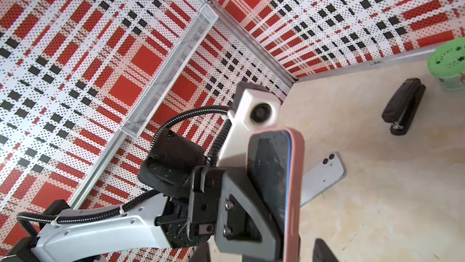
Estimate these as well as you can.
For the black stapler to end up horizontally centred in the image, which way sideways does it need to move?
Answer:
left
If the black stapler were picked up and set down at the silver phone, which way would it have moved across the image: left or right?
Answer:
left
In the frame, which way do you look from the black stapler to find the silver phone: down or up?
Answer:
down
